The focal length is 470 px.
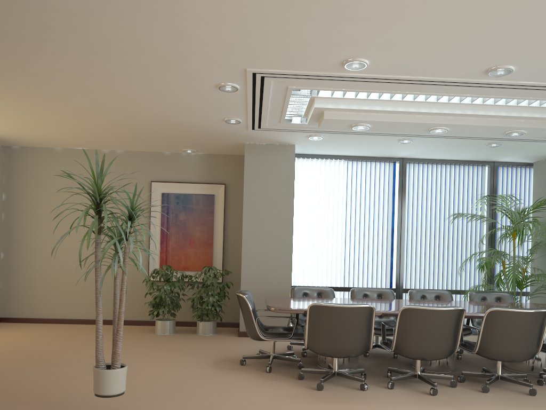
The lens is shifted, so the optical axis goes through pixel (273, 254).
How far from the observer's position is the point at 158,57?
4227mm

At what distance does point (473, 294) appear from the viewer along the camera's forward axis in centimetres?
677

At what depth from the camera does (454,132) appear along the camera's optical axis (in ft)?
18.8

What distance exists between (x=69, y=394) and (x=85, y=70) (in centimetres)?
307

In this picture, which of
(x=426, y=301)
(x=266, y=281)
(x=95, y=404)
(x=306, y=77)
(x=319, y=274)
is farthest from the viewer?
(x=319, y=274)

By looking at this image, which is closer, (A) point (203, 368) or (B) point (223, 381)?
(B) point (223, 381)

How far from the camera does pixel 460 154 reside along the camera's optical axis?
7712 millimetres

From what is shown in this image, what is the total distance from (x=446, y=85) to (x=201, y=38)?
2.46m

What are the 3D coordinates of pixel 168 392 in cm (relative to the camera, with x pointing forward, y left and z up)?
(436, 97, -127)

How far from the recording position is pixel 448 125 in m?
5.47

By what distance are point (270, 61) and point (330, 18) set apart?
91cm

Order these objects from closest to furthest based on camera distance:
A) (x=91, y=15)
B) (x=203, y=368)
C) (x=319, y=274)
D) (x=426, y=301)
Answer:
(x=91, y=15)
(x=203, y=368)
(x=426, y=301)
(x=319, y=274)

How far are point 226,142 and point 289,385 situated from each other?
165 inches

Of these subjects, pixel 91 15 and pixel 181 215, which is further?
pixel 181 215

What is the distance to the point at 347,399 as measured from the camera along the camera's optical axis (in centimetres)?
429

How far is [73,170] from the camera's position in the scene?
26.8 ft

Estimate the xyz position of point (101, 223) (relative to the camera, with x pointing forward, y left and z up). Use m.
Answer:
(3.55, 1.30, 0.24)

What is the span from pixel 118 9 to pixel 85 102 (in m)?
2.44

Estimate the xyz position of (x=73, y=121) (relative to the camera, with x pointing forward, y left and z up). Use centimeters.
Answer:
(645, 273, 182)

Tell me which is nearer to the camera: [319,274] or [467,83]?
[467,83]

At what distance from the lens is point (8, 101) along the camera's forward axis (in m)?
5.64

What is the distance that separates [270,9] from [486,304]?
14.5ft

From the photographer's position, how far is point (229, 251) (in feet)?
27.2
